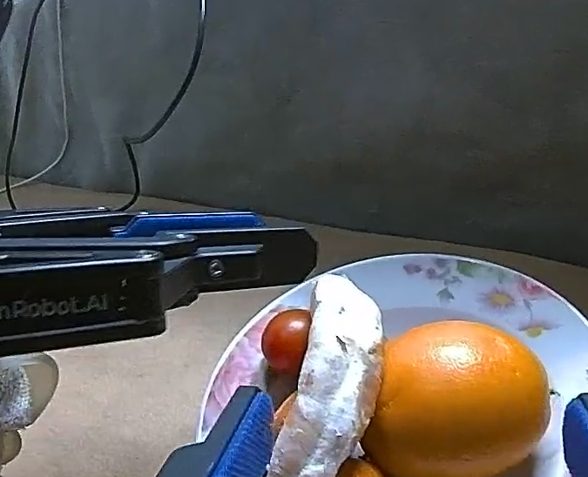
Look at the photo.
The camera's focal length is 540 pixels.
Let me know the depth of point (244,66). around 303 millimeters
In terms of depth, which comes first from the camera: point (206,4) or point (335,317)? point (335,317)
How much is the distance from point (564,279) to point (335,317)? around 161 millimeters
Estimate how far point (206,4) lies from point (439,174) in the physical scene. around 166 millimeters
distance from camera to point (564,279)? around 271 millimeters
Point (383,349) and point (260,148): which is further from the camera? point (260,148)
